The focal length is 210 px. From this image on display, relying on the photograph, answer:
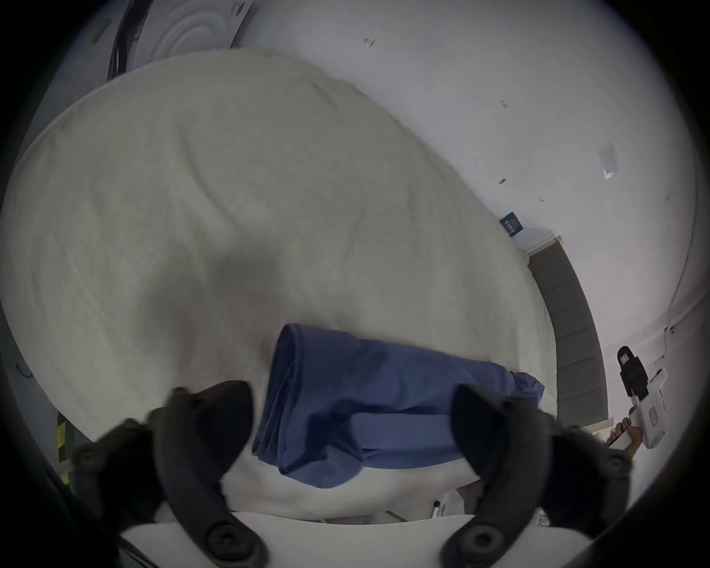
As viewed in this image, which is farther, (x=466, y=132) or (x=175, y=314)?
(x=466, y=132)

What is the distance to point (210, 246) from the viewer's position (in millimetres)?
145

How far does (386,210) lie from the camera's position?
12.00 inches

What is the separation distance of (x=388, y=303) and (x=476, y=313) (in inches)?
9.07

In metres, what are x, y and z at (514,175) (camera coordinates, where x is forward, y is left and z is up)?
(0.846, -0.885, 0.610)

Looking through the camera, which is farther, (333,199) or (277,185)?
(333,199)

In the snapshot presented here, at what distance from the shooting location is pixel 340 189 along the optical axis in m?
0.265

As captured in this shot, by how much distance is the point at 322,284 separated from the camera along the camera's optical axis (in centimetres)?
19.3

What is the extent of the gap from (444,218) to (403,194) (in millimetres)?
135

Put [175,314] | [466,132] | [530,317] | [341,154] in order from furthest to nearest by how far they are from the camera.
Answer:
[466,132], [530,317], [341,154], [175,314]

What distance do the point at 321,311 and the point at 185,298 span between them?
0.113 m

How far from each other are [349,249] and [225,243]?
0.128 m

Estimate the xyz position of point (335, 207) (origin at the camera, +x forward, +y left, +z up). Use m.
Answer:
(0.245, 0.024, 0.095)

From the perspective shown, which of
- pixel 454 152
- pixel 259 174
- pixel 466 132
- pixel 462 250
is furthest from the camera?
pixel 454 152

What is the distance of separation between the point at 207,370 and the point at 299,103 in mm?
481

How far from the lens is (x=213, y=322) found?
0.421 feet

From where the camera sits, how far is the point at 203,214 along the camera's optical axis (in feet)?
0.489

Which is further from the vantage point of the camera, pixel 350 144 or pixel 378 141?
pixel 378 141

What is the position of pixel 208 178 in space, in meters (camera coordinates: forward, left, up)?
(0.162, 0.150, 0.109)

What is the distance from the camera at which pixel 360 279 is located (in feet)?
0.729

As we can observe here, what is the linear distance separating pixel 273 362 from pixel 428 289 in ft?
0.747

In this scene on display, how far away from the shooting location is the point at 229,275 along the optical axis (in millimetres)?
147

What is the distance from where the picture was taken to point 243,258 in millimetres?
159
